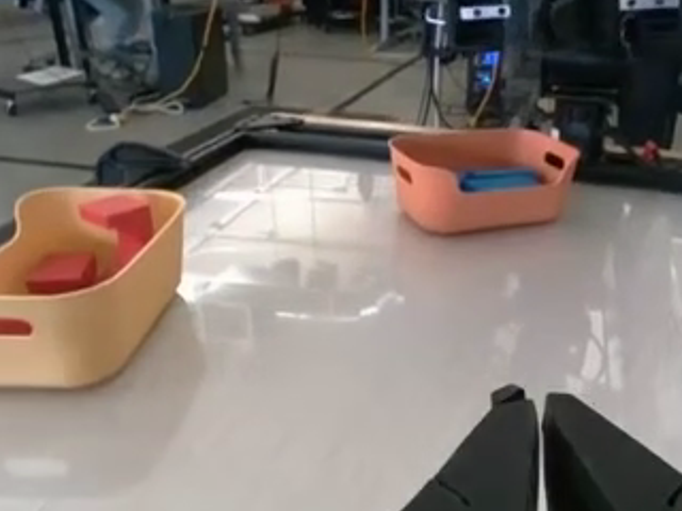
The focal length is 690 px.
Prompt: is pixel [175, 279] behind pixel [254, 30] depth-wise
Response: No.

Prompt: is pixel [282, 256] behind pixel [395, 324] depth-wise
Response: Yes.

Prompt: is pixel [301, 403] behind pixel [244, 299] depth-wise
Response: No.

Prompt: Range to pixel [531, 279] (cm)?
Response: 49 centimeters.

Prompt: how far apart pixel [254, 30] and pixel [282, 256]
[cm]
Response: 451 centimeters.

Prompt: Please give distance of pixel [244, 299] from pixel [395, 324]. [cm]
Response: 10 centimeters.

